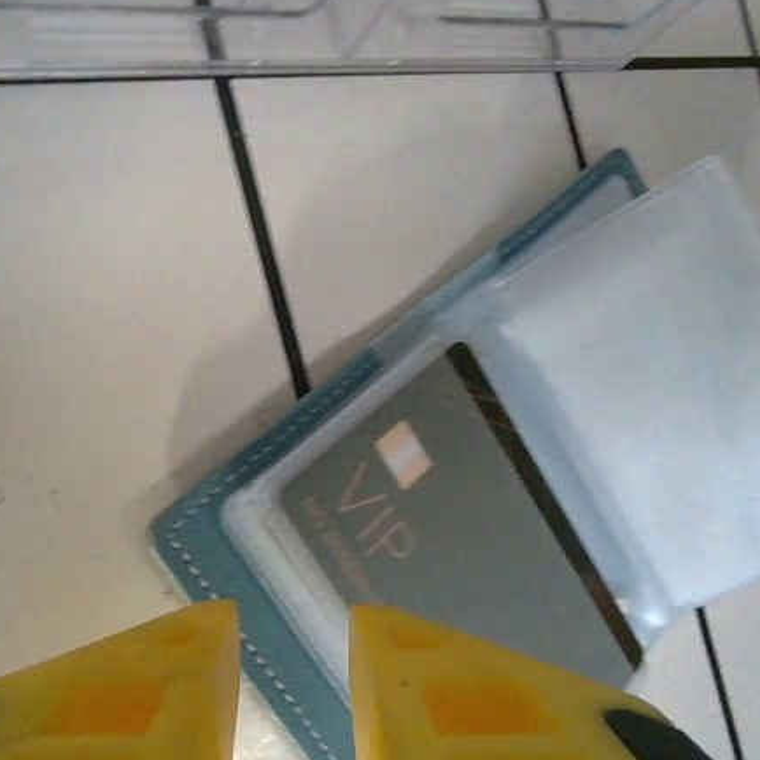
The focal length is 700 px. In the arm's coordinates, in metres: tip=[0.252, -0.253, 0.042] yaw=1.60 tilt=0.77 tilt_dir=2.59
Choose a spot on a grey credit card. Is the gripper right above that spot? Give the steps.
Grey credit card: pixel (431, 517)
Spot straight below the gripper: (211, 608)
Gap right in the picture: about 0.043 m
Gap up in the picture: about 0.015 m
Picture right, in the arm's axes = (cos(yaw), sin(yaw)) = (cos(1.60), sin(1.60)) = (-0.029, 1.000)
Picture up, in the arm's axes = (-sin(yaw), cos(yaw)) = (-1.000, -0.029)
Move = gap right * picture right + gap up * picture up = 0.043 * (-0.029, 1.000) + 0.015 * (-1.000, -0.029) = (-0.016, 0.043) m
Target = tip + move = (0.252, -0.253) + (-0.016, 0.043) = (0.236, -0.210) m
Distance to move = sqrt((-0.016)^2 + 0.043^2) = 0.046 m
Lined up (within 0.02 m)? 0.046 >= 0.02, so no
